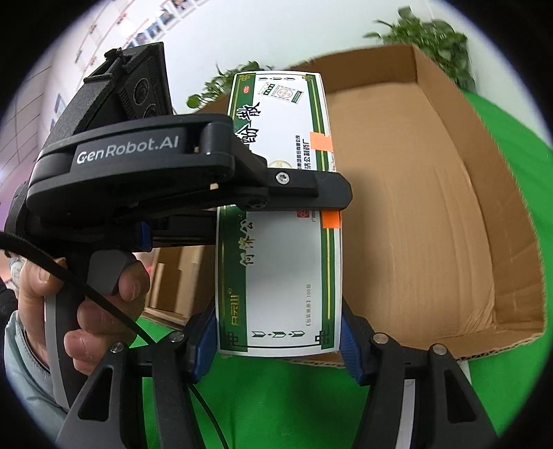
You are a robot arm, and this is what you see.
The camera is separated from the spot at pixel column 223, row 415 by 149 mm.
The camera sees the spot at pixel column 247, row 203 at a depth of 88 mm.
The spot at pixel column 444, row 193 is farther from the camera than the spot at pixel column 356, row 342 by 77 mm.
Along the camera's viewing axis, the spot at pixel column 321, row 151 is 115 mm out.
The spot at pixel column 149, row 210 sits 70 mm from the camera.
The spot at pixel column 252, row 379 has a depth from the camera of 166 mm.
